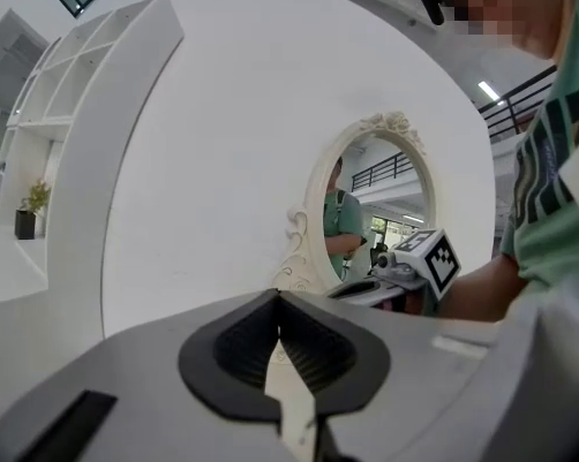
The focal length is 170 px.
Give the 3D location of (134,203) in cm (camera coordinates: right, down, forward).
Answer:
(-56.0, -8.4, 48.6)

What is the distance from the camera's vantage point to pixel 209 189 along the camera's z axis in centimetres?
51.8

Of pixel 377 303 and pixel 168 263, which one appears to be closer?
pixel 377 303

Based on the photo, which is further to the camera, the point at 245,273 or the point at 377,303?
the point at 245,273

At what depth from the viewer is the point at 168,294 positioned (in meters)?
0.53

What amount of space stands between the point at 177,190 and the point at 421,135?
0.99 meters

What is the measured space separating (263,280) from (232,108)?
60.8cm

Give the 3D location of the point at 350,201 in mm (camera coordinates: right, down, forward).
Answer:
(211, -100, 586)

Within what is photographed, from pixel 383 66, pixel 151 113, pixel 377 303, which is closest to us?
pixel 377 303

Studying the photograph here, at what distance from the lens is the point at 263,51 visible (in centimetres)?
48.8

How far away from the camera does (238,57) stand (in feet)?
1.57

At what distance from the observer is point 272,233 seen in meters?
0.55

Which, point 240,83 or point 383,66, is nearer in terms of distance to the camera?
point 240,83

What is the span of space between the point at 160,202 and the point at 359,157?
0.72 m

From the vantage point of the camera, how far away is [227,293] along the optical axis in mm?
551

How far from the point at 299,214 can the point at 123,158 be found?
703 mm

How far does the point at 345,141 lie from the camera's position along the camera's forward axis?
1.689ft

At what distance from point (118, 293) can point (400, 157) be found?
126.0 centimetres

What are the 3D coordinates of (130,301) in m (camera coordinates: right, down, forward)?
(-0.603, 0.300, 0.511)

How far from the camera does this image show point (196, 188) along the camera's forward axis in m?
0.51

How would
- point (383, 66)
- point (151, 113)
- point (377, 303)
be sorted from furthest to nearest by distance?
point (383, 66) → point (151, 113) → point (377, 303)

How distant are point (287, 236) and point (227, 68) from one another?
27.50 inches

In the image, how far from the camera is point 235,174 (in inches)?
20.63
